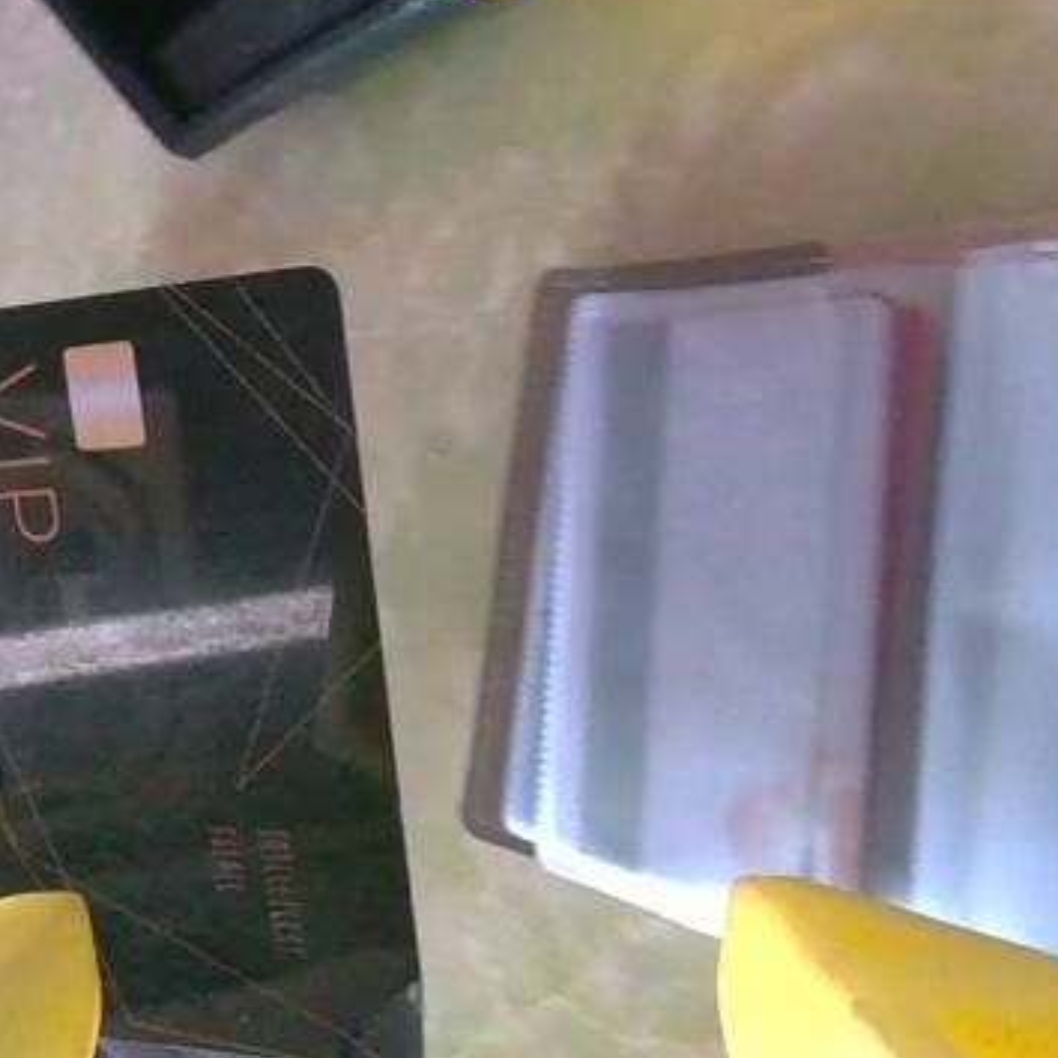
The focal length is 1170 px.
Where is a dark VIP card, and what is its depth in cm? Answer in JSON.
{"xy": [174, 667], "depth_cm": 12.5}
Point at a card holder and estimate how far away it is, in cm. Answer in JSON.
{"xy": [829, 578], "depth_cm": 15.5}
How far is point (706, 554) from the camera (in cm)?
17.2
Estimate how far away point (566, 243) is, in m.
0.219
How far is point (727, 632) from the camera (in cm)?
16.8
